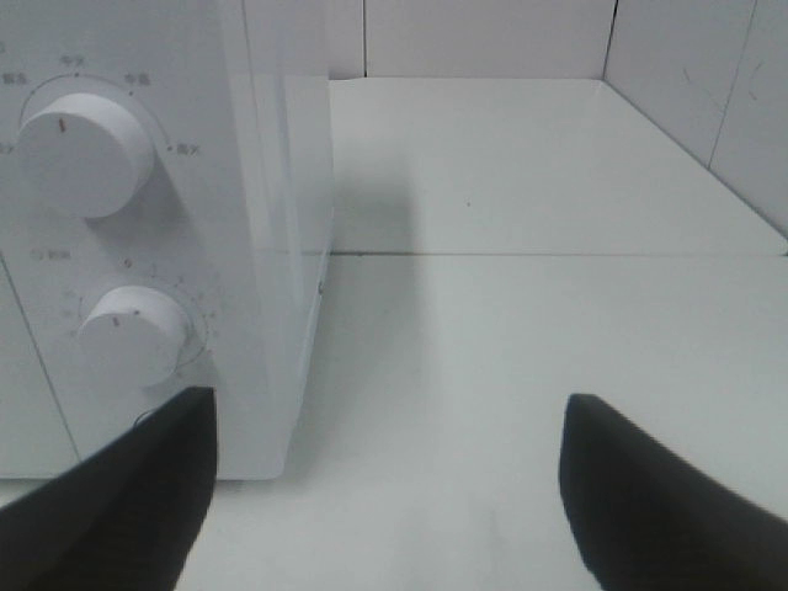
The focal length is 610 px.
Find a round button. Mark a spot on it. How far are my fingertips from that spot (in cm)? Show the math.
Where the fingertips would meet: at (395, 431), depth: about 12.0 cm
Round button: at (86, 154), depth: about 18.9 cm
Ahead = object depth - fingertip depth = 18.9 - 12.0 = 6.9 cm
Right of the fingertips: about -9.4 cm
Down from the fingertips: about -6.7 cm
Distance = sqrt(ahead^2 + right^2 + down^2) = sqrt(6.9^2 + (-9.4)^2 + (-6.7)^2) = 13.4 cm
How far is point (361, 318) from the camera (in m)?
0.435
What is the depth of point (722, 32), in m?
0.645
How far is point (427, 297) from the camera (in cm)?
46.1
